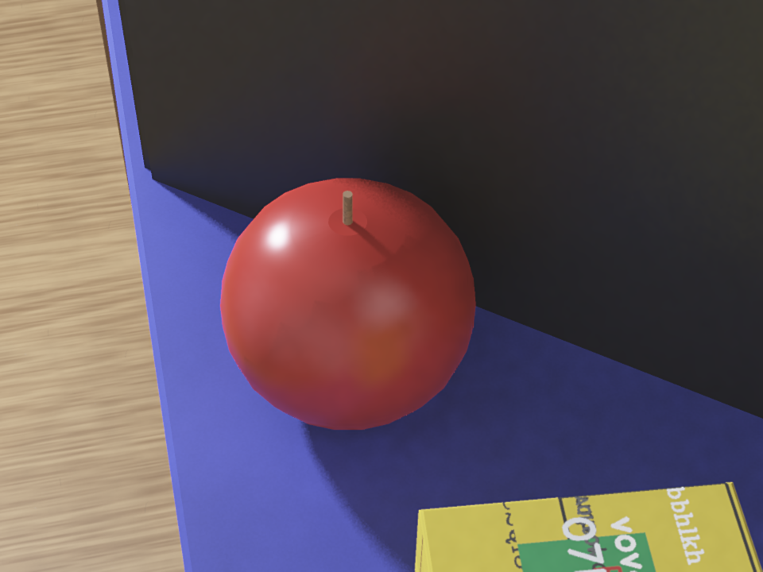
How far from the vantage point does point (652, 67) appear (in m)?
0.334

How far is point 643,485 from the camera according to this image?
0.386 metres

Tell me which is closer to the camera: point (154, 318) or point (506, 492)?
point (506, 492)

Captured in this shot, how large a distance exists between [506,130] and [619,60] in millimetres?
44

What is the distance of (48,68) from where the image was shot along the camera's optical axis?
1.626 metres

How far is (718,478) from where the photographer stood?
38.8cm

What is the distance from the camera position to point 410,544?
0.372 meters

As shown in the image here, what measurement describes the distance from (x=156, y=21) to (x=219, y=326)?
0.094m

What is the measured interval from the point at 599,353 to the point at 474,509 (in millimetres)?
143

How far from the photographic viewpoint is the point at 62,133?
5.090 feet

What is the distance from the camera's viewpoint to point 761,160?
0.338 m

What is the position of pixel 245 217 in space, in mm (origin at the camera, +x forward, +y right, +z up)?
(453, -45, 23)

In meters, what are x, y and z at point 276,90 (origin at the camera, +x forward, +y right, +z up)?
(0.405, -0.031, 0.058)

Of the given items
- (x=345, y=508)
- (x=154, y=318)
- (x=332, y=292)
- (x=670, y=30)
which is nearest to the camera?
(x=670, y=30)

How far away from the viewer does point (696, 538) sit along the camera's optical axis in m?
0.280

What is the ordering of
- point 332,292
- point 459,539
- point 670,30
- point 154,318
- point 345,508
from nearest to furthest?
point 459,539 < point 670,30 < point 332,292 < point 345,508 < point 154,318

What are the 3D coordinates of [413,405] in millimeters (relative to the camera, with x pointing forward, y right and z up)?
(373, 9, -33)

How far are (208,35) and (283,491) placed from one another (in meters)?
0.134

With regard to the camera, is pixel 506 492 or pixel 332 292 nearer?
pixel 332 292

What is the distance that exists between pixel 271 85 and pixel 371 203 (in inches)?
2.37

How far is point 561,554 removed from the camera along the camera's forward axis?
0.909ft

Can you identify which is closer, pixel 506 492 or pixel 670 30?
pixel 670 30

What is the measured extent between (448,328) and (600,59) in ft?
0.263
